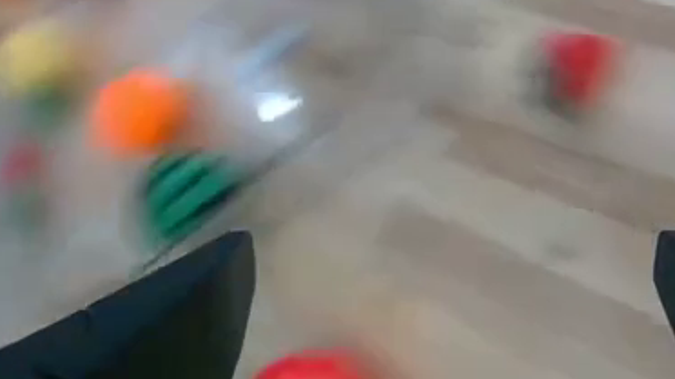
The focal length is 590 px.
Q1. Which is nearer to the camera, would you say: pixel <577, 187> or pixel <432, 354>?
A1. pixel <577, 187>

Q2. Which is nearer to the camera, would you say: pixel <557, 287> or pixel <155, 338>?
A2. pixel <155, 338>

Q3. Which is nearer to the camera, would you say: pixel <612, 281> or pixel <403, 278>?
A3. pixel <612, 281>

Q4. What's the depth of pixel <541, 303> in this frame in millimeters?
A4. 272 mm

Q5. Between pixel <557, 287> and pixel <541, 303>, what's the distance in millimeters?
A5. 11 mm

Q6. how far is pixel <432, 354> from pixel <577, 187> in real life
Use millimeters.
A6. 113 mm

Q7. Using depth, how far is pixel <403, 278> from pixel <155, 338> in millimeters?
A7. 248 mm

